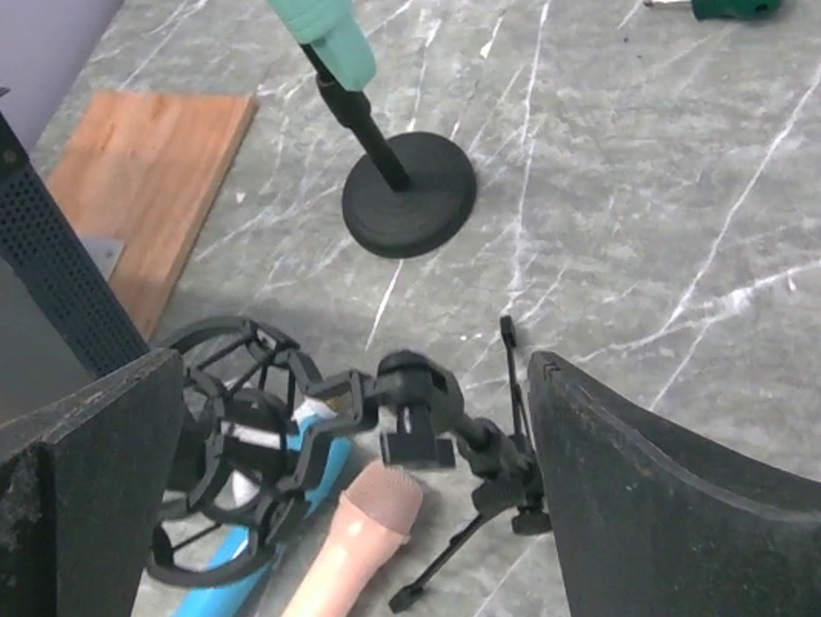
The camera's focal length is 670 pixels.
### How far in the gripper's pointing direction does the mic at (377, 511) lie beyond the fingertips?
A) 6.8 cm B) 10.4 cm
A)

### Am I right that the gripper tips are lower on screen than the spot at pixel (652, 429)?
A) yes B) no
B)

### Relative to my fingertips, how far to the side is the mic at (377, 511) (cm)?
Right by 0.5 cm

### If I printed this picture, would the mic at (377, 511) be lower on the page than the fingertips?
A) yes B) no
A)

